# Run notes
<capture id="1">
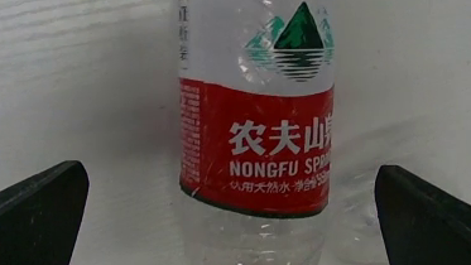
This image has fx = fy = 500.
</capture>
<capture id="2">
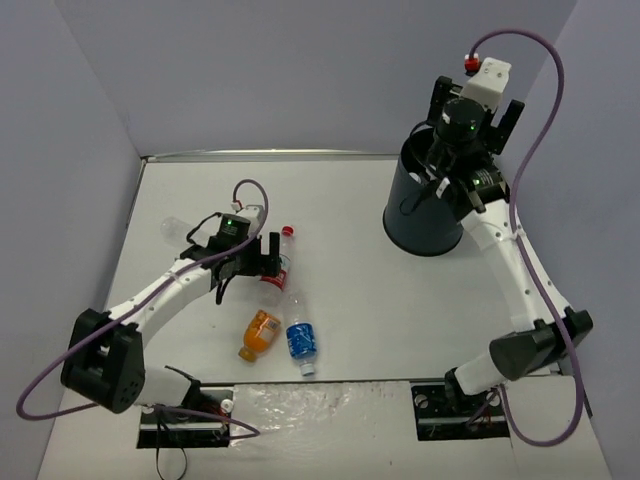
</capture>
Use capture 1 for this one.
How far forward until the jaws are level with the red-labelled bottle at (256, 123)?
27mm ahead.
